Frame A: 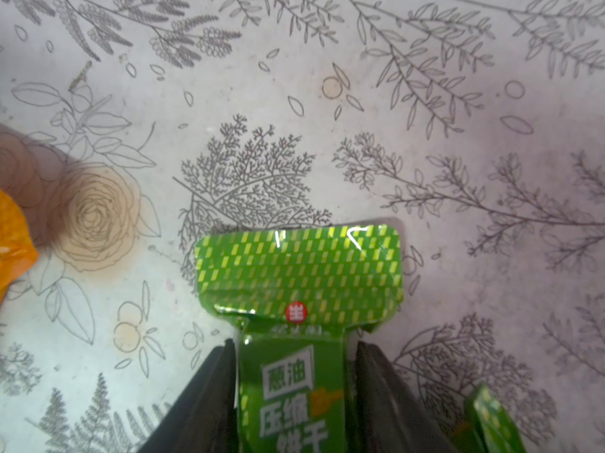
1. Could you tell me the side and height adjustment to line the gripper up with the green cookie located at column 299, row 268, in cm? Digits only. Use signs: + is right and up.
(0.2, 2.6)
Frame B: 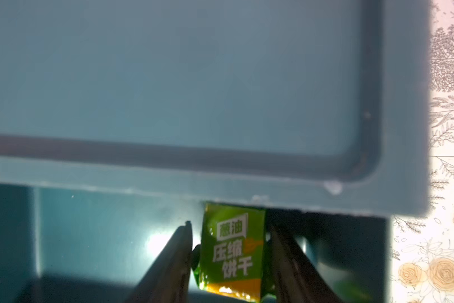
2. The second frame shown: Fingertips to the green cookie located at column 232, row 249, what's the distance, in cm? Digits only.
1.0
